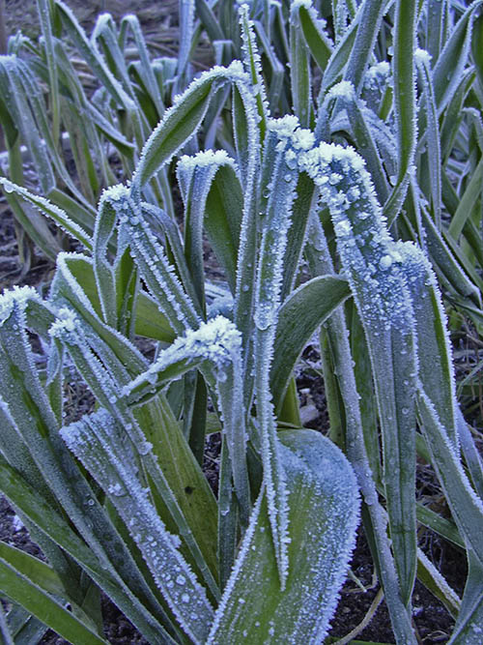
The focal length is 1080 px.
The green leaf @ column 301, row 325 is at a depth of 27 in.
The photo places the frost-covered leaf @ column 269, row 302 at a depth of 25 in.
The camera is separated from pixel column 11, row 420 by 28 in.
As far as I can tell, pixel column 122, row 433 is 27 in from the camera.
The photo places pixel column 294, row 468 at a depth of 27 in.
